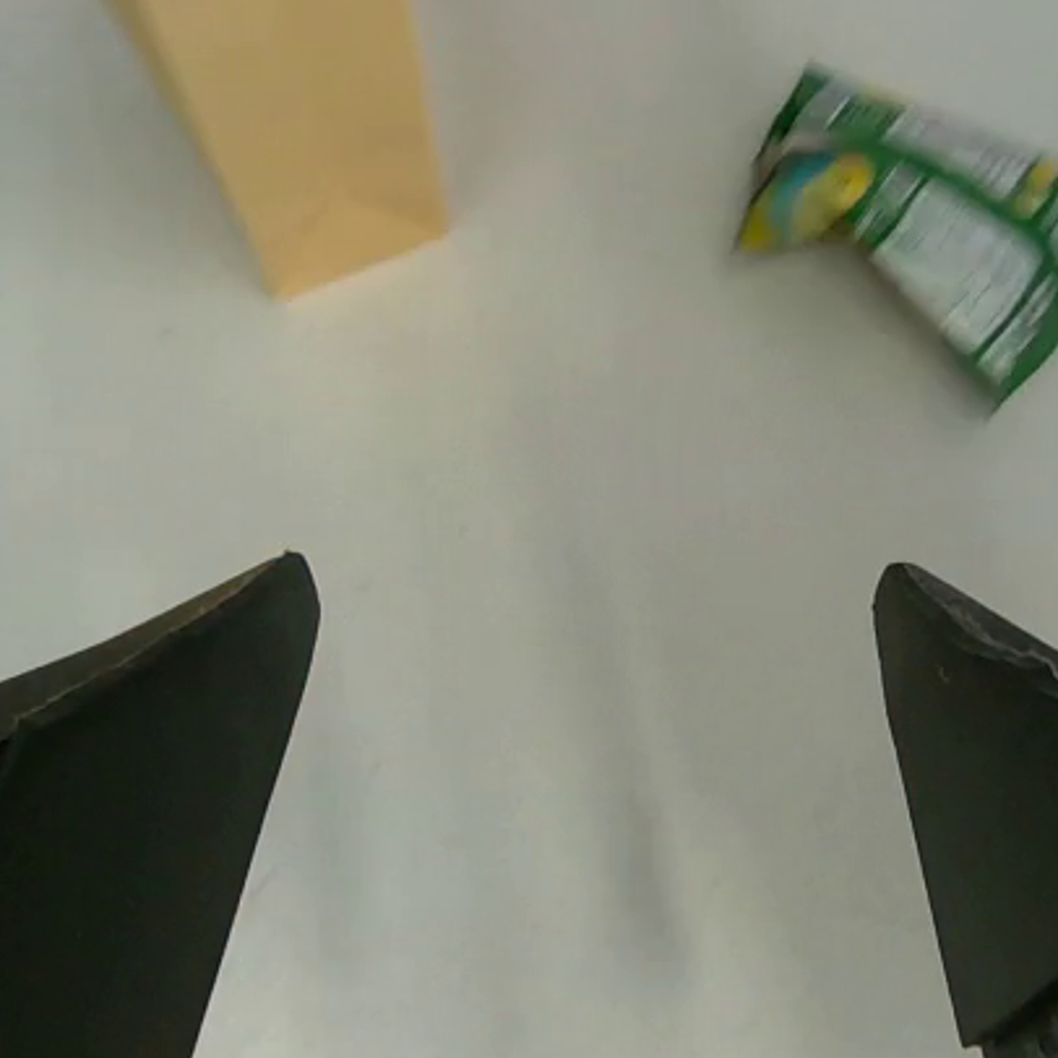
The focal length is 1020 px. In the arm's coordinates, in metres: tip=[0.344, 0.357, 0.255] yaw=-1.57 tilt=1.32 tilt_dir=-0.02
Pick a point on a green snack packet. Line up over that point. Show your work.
Green snack packet: pixel (991, 235)
Where the gripper would land: (574, 797)
Gap right in the image ~ 0.166 m
Gap up in the image ~ 0.220 m
Image right, in the arm's axes = (cos(yaw), sin(yaw)) = (cos(-1.57), sin(-1.57)) = (0.001, -1.000)
Image up, in the arm's axes = (-sin(yaw), cos(yaw)) = (1.000, 0.001)
Move = gap right * image right + gap up * image up = 0.166 * (0.001, -1.000) + 0.220 * (1.000, 0.001) = (0.220, -0.166) m
Target = tip + move = (0.344, 0.357) + (0.220, -0.166) = (0.564, 0.191) m
Length of the move = sqrt(0.220**2 + (-0.166)**2) = 0.276 m
Already lined up (within 0.02 m)? 0.276 >= 0.02, so no
